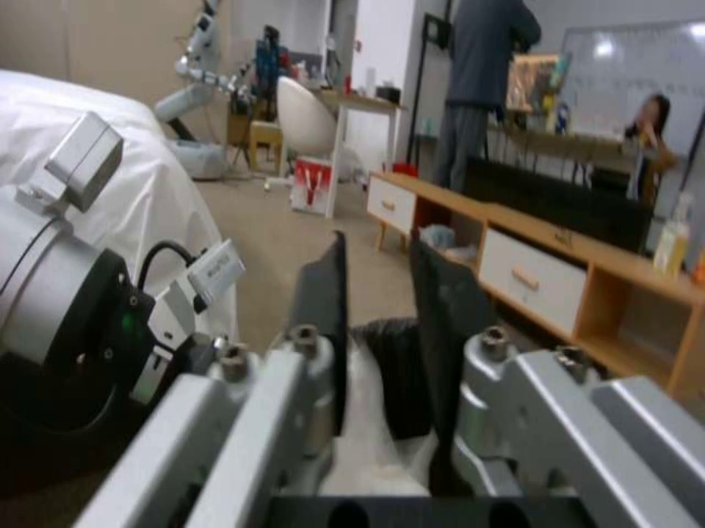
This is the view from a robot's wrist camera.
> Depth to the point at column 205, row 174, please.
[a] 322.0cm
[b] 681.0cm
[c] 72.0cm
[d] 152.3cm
a
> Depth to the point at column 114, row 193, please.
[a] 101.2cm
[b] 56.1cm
b
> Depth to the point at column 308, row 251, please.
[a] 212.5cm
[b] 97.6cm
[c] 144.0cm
a
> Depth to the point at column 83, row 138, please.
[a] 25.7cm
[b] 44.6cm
a
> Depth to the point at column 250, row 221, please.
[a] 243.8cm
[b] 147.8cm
a
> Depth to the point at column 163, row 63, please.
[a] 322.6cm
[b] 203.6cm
a
